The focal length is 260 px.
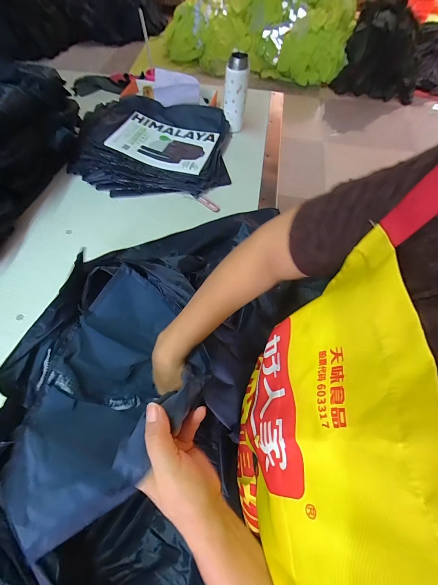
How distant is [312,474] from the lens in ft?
0.63

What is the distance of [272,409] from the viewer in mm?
256

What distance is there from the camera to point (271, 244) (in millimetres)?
335

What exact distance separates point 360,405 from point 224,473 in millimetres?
289

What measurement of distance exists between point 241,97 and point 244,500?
992 millimetres

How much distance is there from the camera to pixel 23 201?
0.65 metres

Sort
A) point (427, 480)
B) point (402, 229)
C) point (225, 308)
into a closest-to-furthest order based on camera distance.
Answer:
point (427, 480) → point (402, 229) → point (225, 308)

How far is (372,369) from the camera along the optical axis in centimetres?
19.3

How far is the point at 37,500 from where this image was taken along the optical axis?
0.836 feet

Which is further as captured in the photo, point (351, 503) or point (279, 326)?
point (279, 326)

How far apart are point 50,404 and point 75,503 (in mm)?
199

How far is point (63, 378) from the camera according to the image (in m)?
0.40

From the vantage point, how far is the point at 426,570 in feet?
0.43

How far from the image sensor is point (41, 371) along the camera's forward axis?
1.321ft

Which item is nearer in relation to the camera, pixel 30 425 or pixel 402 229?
pixel 402 229

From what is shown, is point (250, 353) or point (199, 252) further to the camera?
point (199, 252)

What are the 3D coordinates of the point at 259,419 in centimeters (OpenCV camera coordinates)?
(4.0, 13.3, 26.9)

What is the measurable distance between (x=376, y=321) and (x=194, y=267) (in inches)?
16.61

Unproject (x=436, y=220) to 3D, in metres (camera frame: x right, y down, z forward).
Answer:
(0.143, -0.046, 0.191)

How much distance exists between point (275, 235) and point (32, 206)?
2.266 feet

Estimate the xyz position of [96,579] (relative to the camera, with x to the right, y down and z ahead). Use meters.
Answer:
(-0.163, 0.380, 0.311)

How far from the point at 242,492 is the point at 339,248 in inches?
12.83

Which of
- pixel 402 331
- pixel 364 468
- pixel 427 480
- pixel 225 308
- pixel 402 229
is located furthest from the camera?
pixel 225 308
